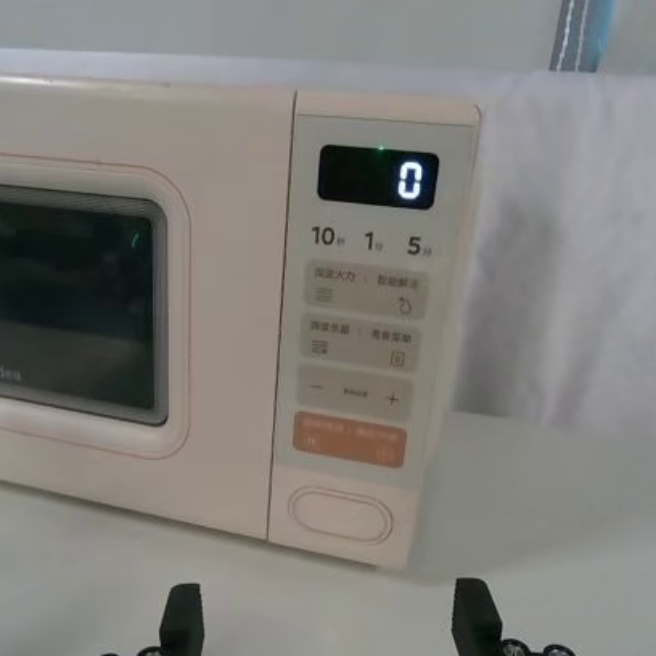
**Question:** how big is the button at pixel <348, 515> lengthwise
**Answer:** 5.6 cm.

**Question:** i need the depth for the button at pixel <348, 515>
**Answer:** 34.5 cm.

